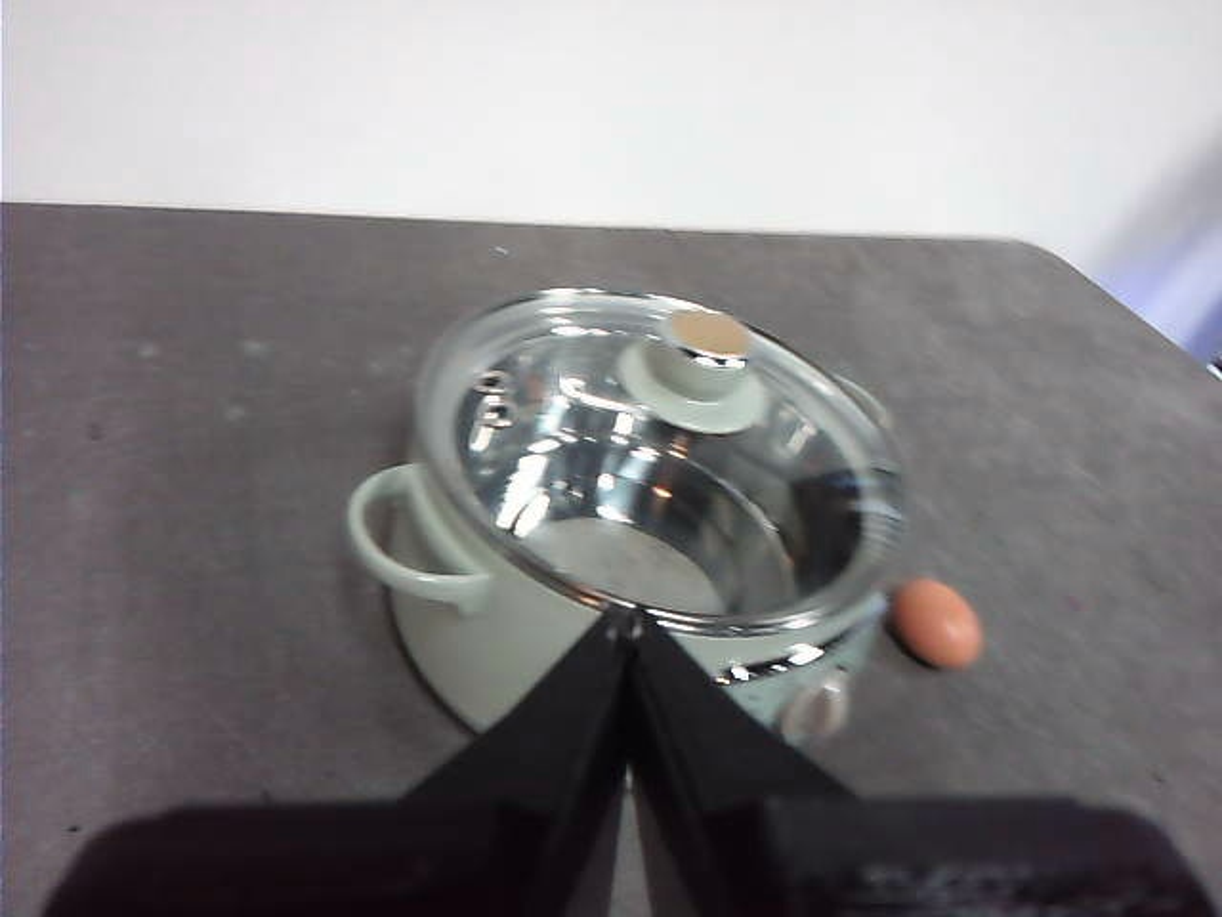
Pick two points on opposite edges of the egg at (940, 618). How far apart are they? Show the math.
Real size ≈ 4.9 cm
Edge pixels: (905, 654), (964, 596)
Size in pixels = √((964 - 905)² + (654 - 596)²) = 83 px
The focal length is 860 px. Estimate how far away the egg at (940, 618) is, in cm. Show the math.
Distance from the camera = focal length · real size / size in pixels = 860 · 4.9 / 83 = 50.8 cm
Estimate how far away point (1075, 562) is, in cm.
63.8
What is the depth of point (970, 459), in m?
0.71
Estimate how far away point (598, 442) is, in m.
0.51
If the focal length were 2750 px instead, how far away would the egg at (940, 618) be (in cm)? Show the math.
Distance from the camera = focal length · real size / size in pixels = 2750 · 4.9 / 83 = 162.3 cm
